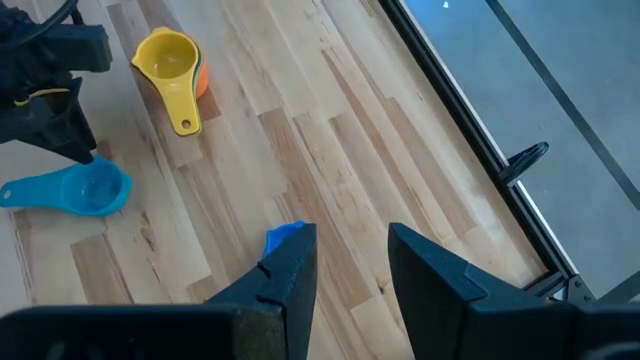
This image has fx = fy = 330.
The depth of the yellow cup @ (172,54) is 0.43 m.
In camera coordinates, the point at (260,119) has a depth of 0.46 m.
The picture puts the point at (610,298) at a depth of 1.36 m.
